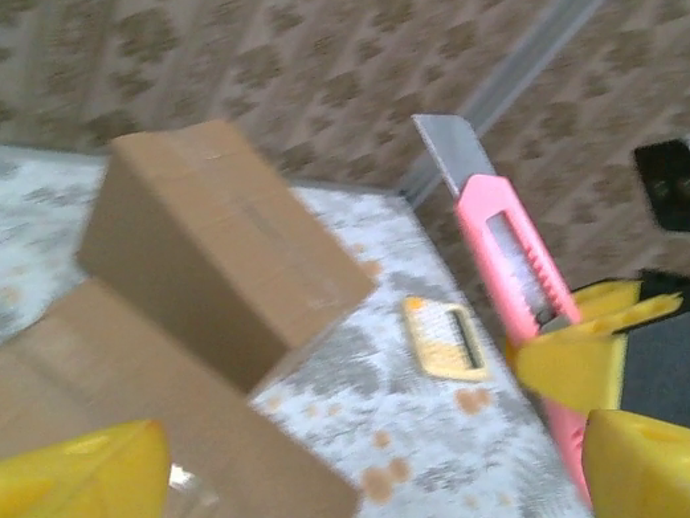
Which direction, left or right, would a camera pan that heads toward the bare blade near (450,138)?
Right
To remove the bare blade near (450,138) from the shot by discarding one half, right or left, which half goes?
Right
